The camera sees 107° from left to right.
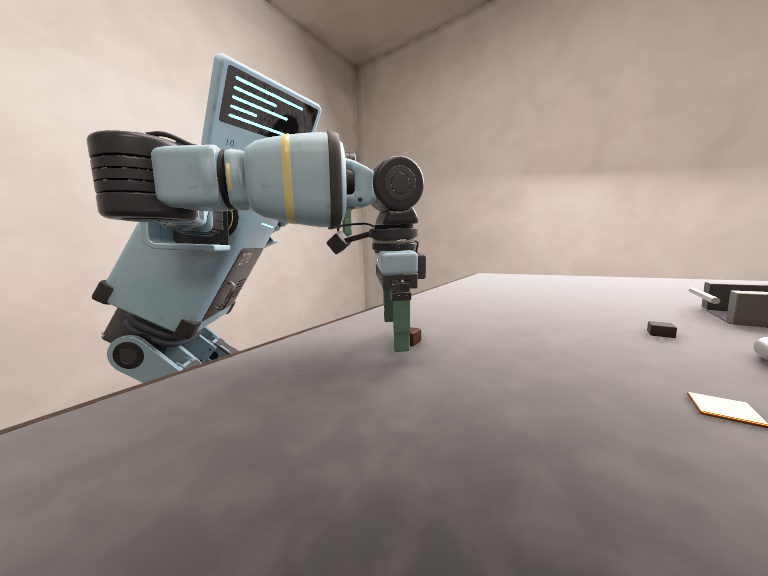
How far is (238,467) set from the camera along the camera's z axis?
20.9 centimetres

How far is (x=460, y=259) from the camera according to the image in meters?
2.895

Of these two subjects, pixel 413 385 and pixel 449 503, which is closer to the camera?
pixel 449 503

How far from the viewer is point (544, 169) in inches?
93.73

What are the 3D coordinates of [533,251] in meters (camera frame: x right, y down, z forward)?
(1.324, -0.323, 2.513)

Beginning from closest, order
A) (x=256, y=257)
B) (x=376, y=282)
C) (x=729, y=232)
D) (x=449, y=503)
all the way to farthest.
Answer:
1. (x=449, y=503)
2. (x=256, y=257)
3. (x=729, y=232)
4. (x=376, y=282)

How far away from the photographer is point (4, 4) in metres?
1.314

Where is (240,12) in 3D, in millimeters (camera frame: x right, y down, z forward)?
(-1106, -2124, 2187)

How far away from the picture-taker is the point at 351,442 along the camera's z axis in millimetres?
231

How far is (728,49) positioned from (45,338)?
426.8 centimetres

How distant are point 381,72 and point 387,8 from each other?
2.099 feet

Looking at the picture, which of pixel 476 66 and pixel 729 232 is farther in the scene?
pixel 476 66

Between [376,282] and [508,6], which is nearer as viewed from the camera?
[508,6]

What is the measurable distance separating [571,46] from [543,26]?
0.293 m

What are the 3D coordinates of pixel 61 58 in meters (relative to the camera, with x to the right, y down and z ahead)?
(-1.664, -1.184, 1.464)

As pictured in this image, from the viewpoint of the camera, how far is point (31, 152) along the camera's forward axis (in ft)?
4.600

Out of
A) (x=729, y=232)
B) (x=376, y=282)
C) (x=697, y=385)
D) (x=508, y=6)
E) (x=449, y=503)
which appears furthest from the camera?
(x=376, y=282)

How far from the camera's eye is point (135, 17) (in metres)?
1.690

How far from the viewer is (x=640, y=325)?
0.511m

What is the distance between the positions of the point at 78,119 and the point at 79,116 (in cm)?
1.8

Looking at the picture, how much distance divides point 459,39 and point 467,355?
3298 millimetres

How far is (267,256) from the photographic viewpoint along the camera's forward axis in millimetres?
2495

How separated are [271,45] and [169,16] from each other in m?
0.790
